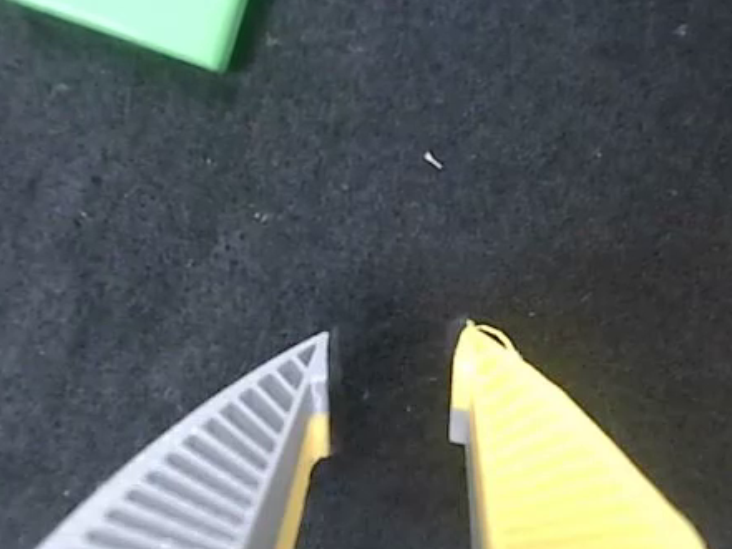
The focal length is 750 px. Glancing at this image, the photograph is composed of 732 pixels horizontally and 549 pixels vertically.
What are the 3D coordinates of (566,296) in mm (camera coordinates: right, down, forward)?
(36, 4, 136)

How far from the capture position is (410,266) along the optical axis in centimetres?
13.4

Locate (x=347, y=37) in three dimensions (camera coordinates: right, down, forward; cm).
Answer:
(-0.3, -4.1, 12.8)

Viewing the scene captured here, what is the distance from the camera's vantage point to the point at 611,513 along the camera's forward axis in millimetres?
89

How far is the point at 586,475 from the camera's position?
9.5 centimetres

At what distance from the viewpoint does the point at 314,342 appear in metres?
0.121

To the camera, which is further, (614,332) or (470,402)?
(614,332)

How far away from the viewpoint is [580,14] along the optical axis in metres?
0.129

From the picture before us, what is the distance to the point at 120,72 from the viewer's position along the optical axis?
12.7cm

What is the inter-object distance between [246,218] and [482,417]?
5.4 centimetres

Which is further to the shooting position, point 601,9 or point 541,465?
point 601,9

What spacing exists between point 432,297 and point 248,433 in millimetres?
46

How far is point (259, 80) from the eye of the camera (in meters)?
0.128

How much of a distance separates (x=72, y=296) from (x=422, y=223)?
2.45 inches

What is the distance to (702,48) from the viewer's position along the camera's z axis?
131 millimetres

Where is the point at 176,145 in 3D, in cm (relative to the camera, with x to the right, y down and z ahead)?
(-3.2, -2.2, 12.9)

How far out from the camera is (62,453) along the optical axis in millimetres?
136

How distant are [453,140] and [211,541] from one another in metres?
0.078

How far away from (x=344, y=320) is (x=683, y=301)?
0.062 m

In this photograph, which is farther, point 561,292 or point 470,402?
point 561,292

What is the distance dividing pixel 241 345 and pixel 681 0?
3.86 inches
